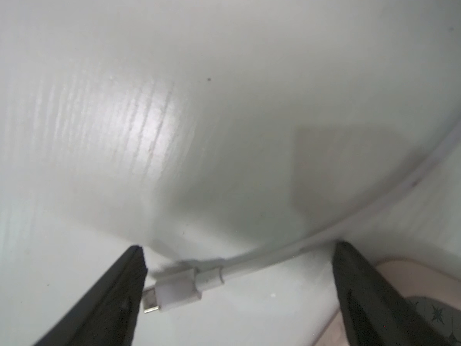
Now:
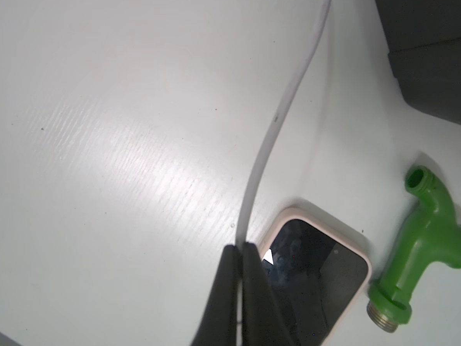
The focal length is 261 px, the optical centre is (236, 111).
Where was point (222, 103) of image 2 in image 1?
[227, 61]
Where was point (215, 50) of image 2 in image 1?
out of view
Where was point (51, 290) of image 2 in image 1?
out of view
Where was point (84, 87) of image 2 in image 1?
out of view
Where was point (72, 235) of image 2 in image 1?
[13, 315]
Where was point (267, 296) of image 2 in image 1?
on the gripper
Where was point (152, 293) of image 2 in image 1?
out of view
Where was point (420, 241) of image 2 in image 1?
out of view
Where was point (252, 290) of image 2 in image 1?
on the gripper
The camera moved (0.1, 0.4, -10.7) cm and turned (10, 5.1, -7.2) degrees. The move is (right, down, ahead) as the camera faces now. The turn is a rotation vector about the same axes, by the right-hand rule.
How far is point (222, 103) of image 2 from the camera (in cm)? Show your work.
Same point in image 1: (227, 61)
Lens distortion: small
Without the rotation = (227, 61) rotated by (-10, -5.1, 7.2) degrees = (207, 105)
Parallax in x = 207 − 222 = -15 px
Pixels from centre = 207 − 236 = -29 px
Depth = (focal length × move right − pixels from centre × move ahead) ÷ parallax = (261 × 0.1 − (-29) × (-10.7)) ÷ (-15) = (26.1 − 310.3) ÷ (-15) = -284.2 ÷ (-15) = 18.9 cm
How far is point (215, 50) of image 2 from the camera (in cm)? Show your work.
Same point in image 1: out of view, so can't triangulate
Depth by eye ≈ 18.5 cm
